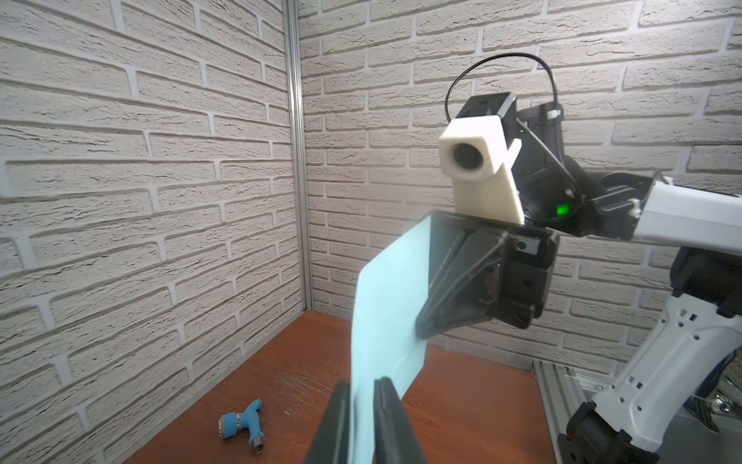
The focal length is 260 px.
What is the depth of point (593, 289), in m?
0.60
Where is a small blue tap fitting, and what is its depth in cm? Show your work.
Pixel: (235, 421)
Opposite edges: (218, 429), (259, 425)
Span in the image = sqrt((259 - 218)^2 + (429 - 425)^2) = 41 px
Actual span ≈ 7.5 cm
Distance from the camera = focal length * actual span / span in the image = 260 * 7.5 / 41 = 47.6 cm
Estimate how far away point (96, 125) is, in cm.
40.8
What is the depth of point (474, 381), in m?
0.62
